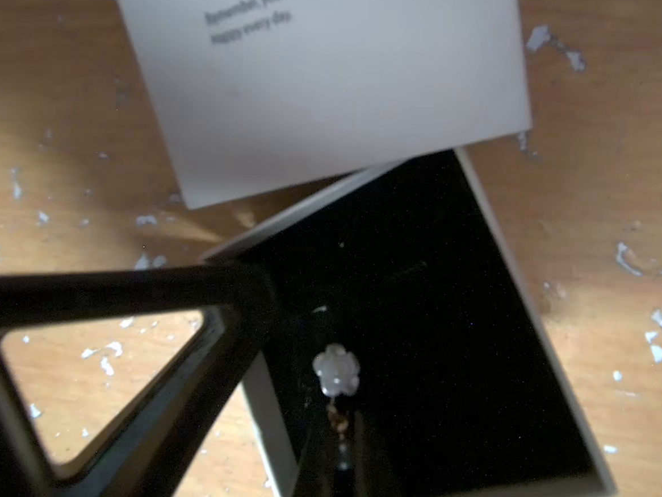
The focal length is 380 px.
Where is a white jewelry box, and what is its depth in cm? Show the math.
Pixel: (329, 59)
Endpoints: (132, 46), (517, 1)
Apparent size = √((517 - 132)² + (46 - 1)²) = 388 px
Real size ≈ 7.8 cm
Distance = focal length · real size / apparent size = 380 · 7.8 / 388 = 7.6 cm
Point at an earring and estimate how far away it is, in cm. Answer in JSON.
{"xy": [336, 370], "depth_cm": 10.7}
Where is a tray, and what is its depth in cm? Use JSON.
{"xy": [458, 344], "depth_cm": 9.9}
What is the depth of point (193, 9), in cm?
8.0
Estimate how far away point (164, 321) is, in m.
0.151
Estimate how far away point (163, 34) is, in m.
0.082
